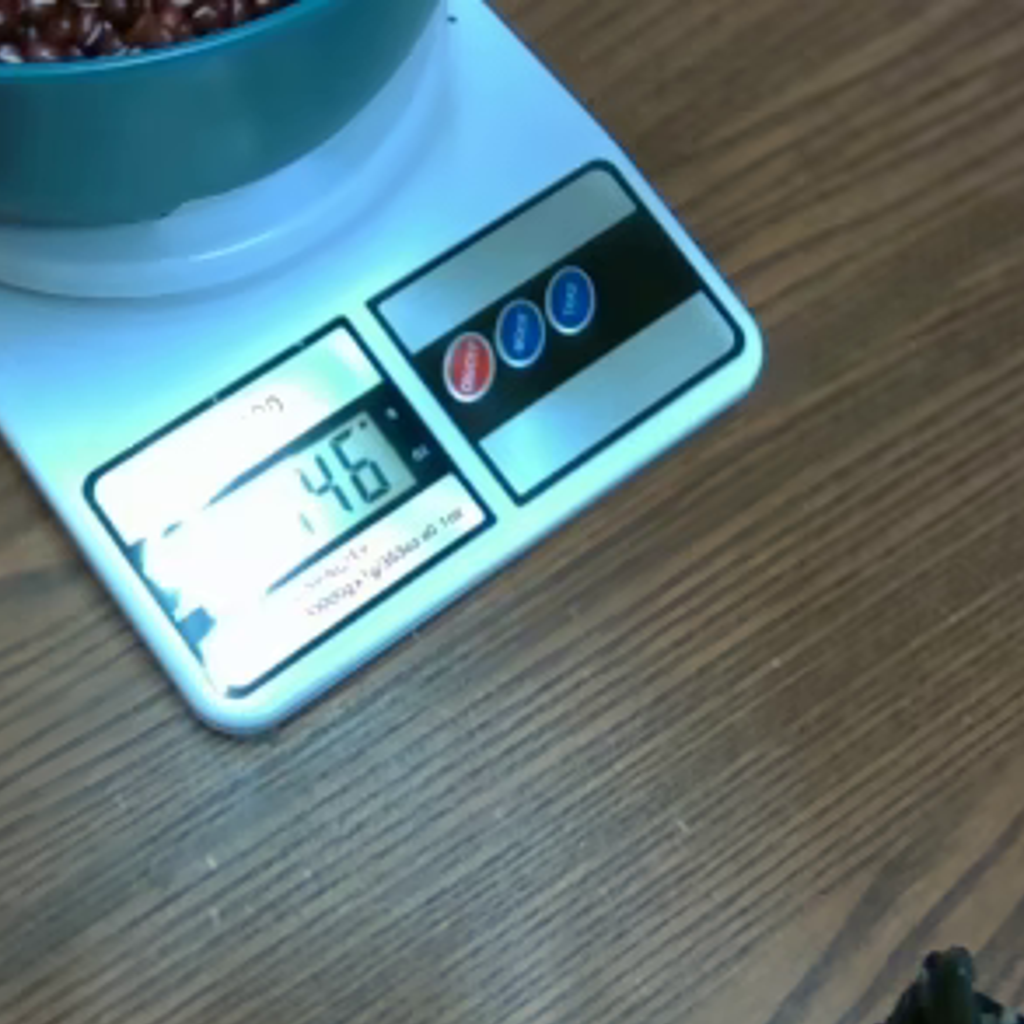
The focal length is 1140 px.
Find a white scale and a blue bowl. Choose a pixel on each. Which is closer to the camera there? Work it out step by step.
White scale: pixel (323, 382), depth ≈ 24.2 cm
Blue bowl: pixel (71, 141), depth ≈ 18.3 cm
Comparison: 18.3 < 24.2
Answer: blue bowl
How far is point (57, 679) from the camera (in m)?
0.242
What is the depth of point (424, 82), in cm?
24.6
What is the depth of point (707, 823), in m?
0.239
